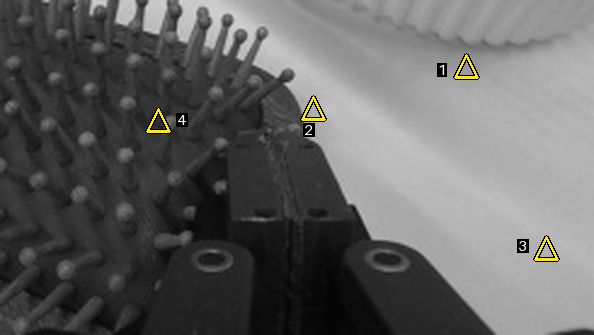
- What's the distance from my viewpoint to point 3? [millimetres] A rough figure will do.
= 137
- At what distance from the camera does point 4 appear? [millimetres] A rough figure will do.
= 109
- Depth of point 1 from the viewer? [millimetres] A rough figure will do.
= 164
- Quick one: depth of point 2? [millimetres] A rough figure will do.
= 149
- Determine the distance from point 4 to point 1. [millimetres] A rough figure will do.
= 98
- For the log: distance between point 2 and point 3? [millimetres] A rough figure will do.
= 67
